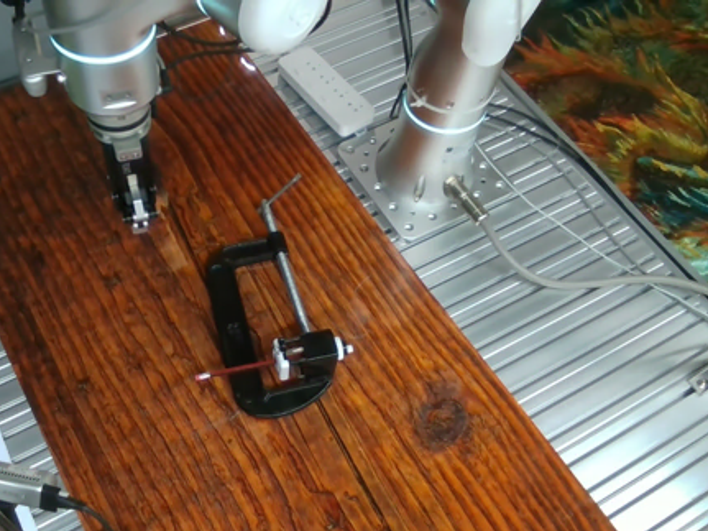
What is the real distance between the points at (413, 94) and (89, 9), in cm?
57.4
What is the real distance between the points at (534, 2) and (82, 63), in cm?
57.4
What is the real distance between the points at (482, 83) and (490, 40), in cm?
8.5
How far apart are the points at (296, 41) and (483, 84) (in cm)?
44.6
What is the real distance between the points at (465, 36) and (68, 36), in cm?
51.5
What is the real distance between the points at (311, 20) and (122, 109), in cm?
21.0
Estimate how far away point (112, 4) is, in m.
0.656
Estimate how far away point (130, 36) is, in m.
0.694
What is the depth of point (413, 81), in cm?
108.4
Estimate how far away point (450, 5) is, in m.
0.936
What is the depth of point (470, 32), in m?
0.939
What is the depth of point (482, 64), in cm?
100.0
